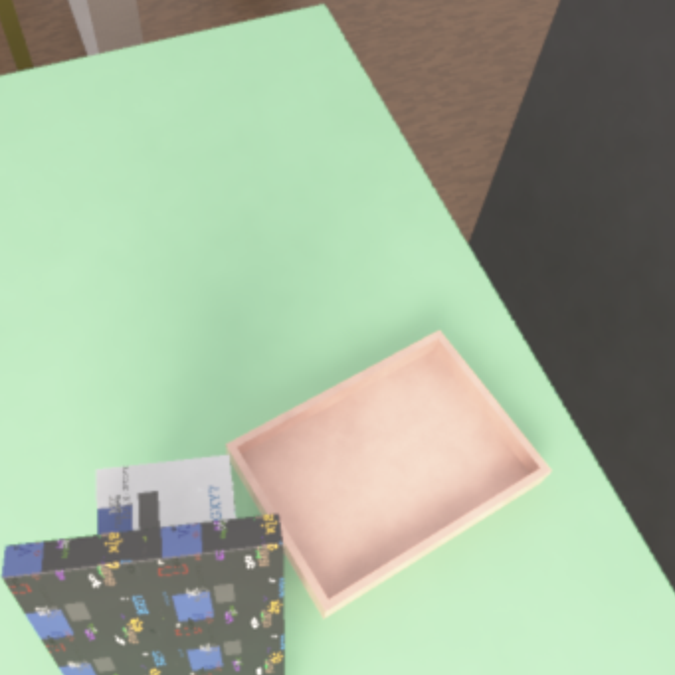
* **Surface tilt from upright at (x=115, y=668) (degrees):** 12
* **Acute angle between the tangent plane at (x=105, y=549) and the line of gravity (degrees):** 78
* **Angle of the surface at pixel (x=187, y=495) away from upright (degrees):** 90
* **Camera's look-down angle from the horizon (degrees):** 59
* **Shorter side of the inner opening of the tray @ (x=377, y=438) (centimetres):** 13.1
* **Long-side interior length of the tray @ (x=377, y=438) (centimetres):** 19.1
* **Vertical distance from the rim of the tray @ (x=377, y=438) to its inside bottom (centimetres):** 1.9
